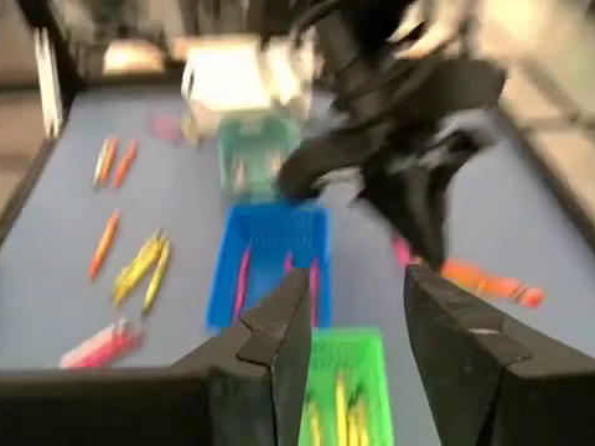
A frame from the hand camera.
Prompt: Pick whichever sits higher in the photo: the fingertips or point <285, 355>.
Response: The fingertips are higher in the photo.

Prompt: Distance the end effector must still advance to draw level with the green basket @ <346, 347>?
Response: Around 0.199 m to go.

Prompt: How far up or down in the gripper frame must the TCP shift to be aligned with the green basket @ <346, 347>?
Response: Move the gripper 0.175 m down.

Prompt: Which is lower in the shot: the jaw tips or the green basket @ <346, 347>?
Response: In the shot, the green basket @ <346, 347> appears lower than the jaw tips.

